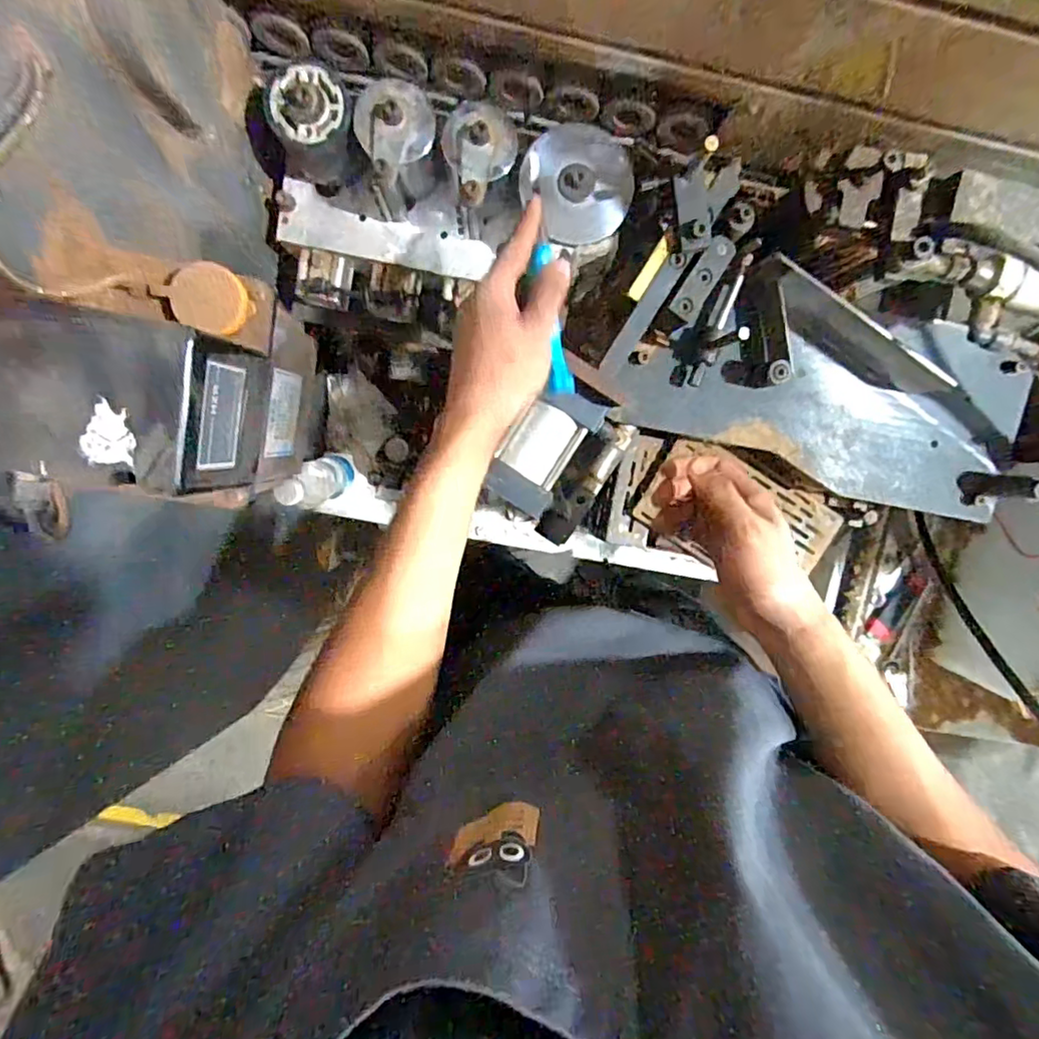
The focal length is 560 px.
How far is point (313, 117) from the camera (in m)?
0.459
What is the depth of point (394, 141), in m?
0.463
